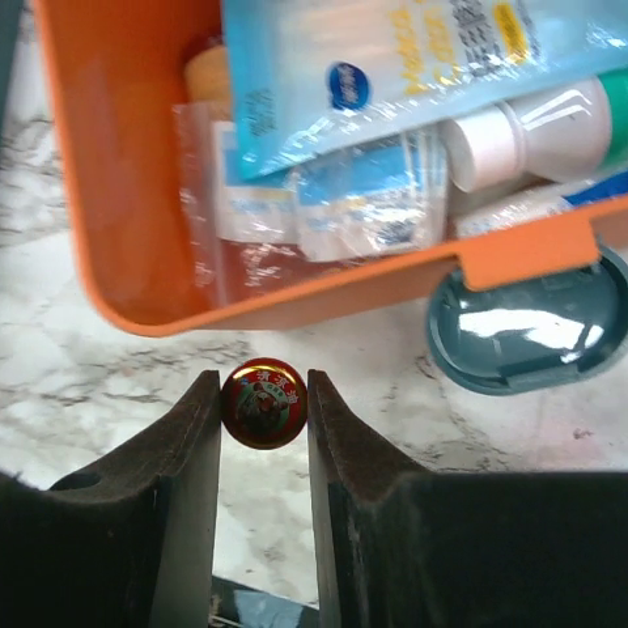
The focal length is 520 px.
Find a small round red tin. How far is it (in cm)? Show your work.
Position in the image: (264, 407)
Endpoints: (263, 357), (263, 449)
Size in pixels = 449 - 357 = 92 px
Physical size ≈ 2.6 cm
Distance from the camera = focal length × physical size / size in pixels = 520 × 2.6 / 92 = 14.7 cm
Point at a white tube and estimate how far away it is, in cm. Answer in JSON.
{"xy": [572, 123], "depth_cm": 16.8}
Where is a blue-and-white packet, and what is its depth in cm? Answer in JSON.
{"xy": [416, 59], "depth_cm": 18.3}
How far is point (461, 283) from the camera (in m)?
0.123
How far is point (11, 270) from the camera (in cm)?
29.6
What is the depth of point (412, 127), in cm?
18.1
